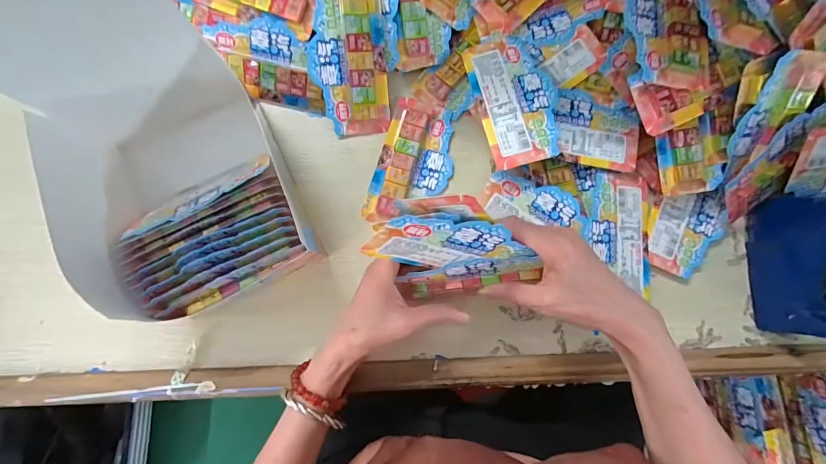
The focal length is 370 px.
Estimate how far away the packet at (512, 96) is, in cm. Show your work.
Edges: (500, 40), (536, 161)
Real size ≈ 13.1 cm
Size in the image = √((536 - 500)² + (161 - 40)²) = 126 px
Distance = focal length · real size / size in the image = 370 · 13.1 / 126 = 38.5 cm
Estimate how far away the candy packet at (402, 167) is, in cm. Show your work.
Edges: (420, 100), (371, 223)
Real size ≈ 14.4 cm
Size in the image = √((420 - 371)² + (223 - 100)²) = 132 px
Distance = focal length · real size / size in the image = 370 · 14.4 / 132 = 40.4 cm
